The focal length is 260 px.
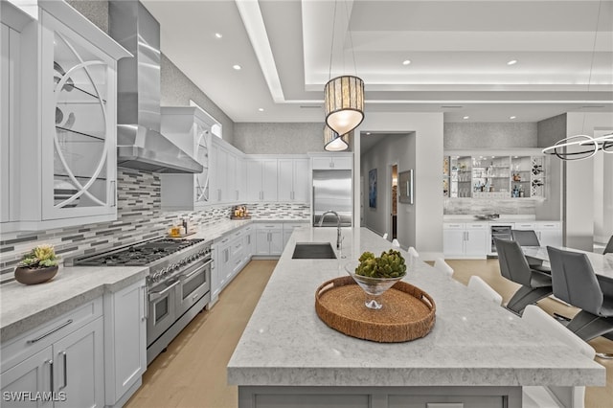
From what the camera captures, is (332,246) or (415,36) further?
(415,36)

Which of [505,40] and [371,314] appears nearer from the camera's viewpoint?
[371,314]

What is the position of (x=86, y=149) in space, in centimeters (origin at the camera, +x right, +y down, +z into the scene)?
(-149, -37, 177)

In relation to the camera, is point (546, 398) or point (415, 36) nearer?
point (546, 398)

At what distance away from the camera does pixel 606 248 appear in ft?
11.6

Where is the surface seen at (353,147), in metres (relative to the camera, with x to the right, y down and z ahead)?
(1.02, -1.23, 5.66)

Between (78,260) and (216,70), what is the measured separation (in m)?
2.90

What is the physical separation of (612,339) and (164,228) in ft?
15.8

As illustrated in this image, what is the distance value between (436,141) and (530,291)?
11.3 ft

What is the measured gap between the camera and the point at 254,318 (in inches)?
43.9

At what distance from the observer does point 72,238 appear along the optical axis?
2.01 metres

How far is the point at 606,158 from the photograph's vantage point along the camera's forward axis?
610 centimetres

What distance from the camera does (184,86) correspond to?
150 inches

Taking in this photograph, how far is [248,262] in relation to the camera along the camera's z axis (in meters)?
5.51

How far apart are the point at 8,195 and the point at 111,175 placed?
1.91 feet

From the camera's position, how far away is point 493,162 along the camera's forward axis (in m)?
6.09

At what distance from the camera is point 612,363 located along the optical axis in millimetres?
2229

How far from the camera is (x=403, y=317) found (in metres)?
1.04

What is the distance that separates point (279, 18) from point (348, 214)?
3774 millimetres

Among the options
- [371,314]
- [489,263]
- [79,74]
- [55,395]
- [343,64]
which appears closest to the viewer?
[371,314]

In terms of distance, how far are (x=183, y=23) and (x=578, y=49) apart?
17.0ft

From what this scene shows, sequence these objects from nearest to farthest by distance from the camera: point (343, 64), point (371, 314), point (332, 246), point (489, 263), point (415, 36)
point (371, 314) < point (332, 246) < point (415, 36) < point (343, 64) < point (489, 263)

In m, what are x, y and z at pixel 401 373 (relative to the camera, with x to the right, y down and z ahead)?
(0.29, 0.51, 0.79)
